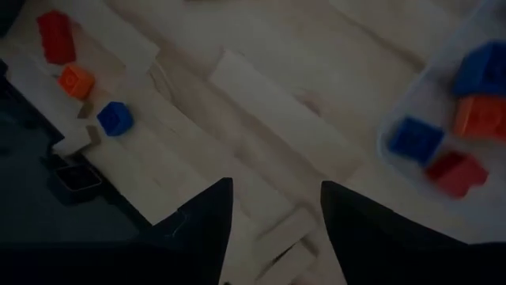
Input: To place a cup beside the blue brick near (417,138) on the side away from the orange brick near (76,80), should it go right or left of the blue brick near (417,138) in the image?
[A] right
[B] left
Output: A
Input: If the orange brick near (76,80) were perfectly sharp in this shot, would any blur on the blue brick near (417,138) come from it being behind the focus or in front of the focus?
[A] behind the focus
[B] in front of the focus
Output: B
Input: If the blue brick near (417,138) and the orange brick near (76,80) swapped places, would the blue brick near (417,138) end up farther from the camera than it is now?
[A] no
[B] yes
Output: B
